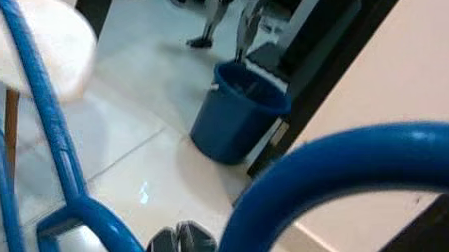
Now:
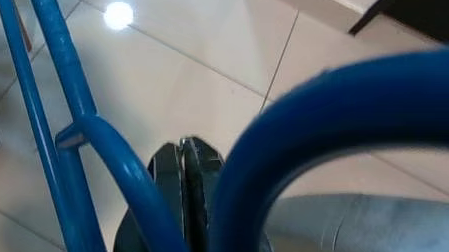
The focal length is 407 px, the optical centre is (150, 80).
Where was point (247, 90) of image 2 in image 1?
hidden
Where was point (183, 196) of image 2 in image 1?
on the gripper
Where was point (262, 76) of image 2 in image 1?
hidden
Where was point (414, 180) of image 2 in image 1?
out of view
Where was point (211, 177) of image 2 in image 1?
on the gripper
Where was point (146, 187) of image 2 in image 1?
on the gripper
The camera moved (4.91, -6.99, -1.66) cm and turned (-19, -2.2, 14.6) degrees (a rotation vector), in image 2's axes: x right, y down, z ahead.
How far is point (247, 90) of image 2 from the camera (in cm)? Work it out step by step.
In image 1: hidden, so can't triangulate
Depth: about 103.8 cm
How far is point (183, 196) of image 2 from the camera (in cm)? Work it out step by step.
In image 1: it moves with the camera, so can't triangulate
Depth: about 8.0 cm
